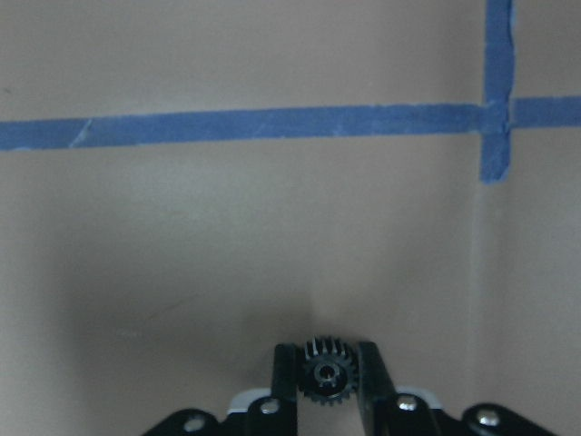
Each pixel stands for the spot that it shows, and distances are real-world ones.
Let me check the distance from the spot at pixel (34, 236) to the spot at pixel (461, 405). 18.8 cm
dist the spot at pixel (369, 288) to the spot at pixel (485, 208)? 5.5 cm
What distance separates the spot at pixel (461, 405) from the camera? 17.7 cm
From the spot at pixel (103, 133), how far is the spot at pixel (494, 332)? 17.4 cm
What distance is the spot at pixel (103, 133) from the camera at? 16.3 cm
Guess how far the spot at pixel (34, 236) is from the lens. 16.8 cm
